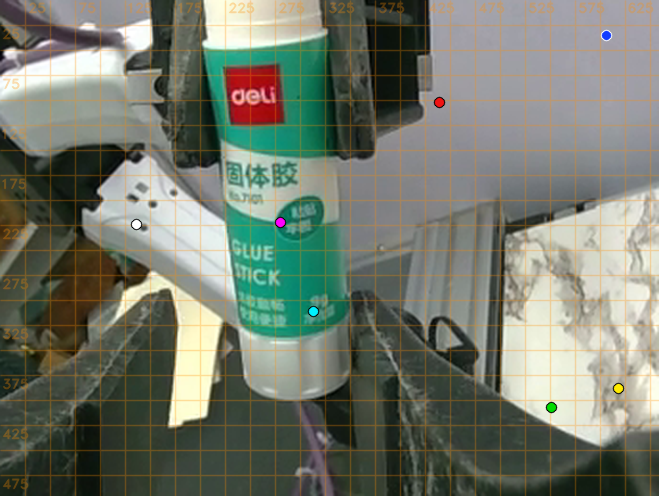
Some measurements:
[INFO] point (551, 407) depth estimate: 57 cm
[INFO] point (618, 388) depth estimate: 55 cm
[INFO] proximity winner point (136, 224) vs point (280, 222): Point (280, 222)
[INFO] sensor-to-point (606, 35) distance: 64 cm
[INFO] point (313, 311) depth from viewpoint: 12 cm
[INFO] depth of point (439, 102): 72 cm
